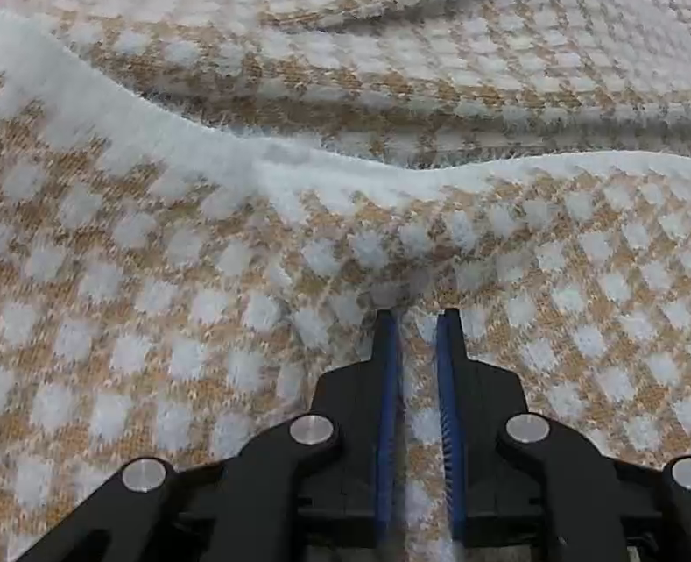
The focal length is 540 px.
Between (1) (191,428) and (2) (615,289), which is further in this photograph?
(2) (615,289)

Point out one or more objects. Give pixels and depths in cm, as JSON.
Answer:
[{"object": "checked sweater", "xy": [376, 198], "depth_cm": 12.0}]

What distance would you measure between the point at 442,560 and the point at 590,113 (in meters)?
0.131

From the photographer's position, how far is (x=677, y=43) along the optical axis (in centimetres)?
19.6

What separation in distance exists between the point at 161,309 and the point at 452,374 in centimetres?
5.9

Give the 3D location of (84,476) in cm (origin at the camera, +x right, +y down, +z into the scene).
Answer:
(-4.9, 3.8, 8.8)

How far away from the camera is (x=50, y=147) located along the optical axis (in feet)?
0.345

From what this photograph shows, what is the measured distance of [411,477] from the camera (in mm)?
100

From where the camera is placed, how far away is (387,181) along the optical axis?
0.409 ft

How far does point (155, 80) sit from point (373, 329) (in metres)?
0.080

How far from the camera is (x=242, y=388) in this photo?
10.3 cm

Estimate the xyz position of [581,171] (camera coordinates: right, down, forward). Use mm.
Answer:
(66, -30, 139)

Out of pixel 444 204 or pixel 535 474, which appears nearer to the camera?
pixel 535 474

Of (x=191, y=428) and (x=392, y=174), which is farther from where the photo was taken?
(x=392, y=174)

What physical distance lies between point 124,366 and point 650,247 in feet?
0.455

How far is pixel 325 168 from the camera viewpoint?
12.5 cm

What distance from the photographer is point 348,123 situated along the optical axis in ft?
0.449

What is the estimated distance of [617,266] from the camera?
133mm
